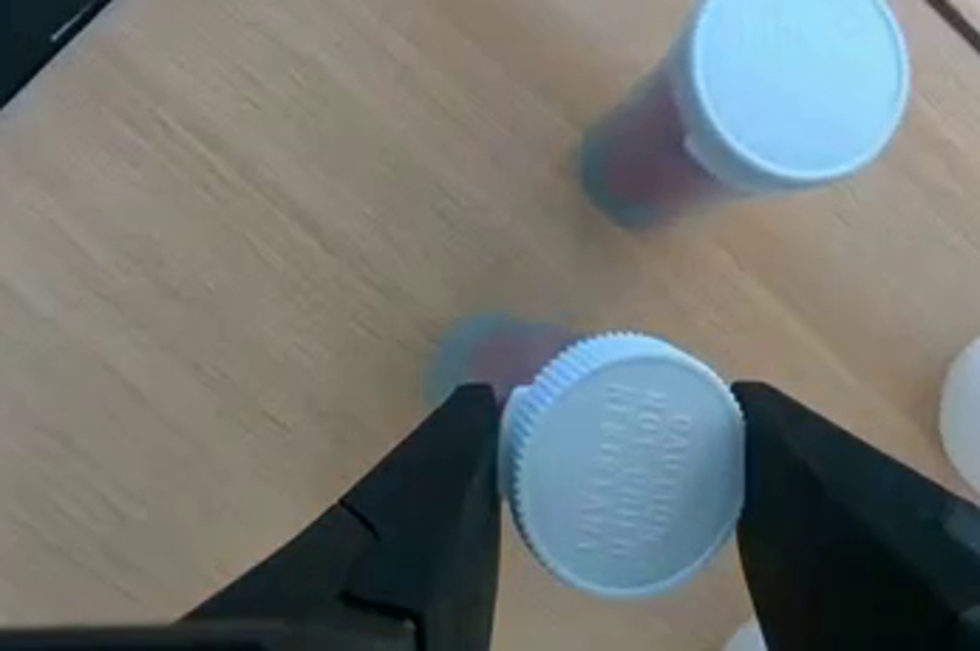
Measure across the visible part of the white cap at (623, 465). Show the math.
Physical size ~ 2.6 cm
Edge pixels: (623, 335), (623, 598)
Apparent size = 598 - 335 = 263 px
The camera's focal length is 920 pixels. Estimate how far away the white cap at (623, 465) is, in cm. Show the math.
Depth = focal length * physical size / apparent size = 920 * 2.6 / 263 = 9.1 cm
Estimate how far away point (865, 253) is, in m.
0.17
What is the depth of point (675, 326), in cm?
16.2
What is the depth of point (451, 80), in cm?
15.7
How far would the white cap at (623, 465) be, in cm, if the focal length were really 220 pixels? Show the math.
Depth = focal length * physical size / apparent size = 220 * 2.6 / 263 = 2.2 cm
